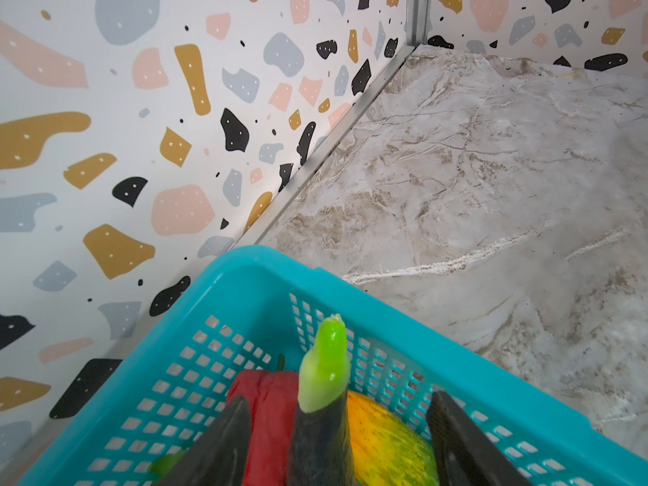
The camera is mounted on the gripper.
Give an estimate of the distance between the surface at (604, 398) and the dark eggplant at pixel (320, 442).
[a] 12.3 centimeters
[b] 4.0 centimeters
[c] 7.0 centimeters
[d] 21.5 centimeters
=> [d]
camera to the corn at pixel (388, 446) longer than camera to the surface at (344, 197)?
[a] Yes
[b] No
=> [b]
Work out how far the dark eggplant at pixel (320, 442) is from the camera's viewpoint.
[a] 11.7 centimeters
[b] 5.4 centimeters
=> [a]
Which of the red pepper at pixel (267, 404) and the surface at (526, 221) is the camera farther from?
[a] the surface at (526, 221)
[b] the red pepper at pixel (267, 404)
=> [a]
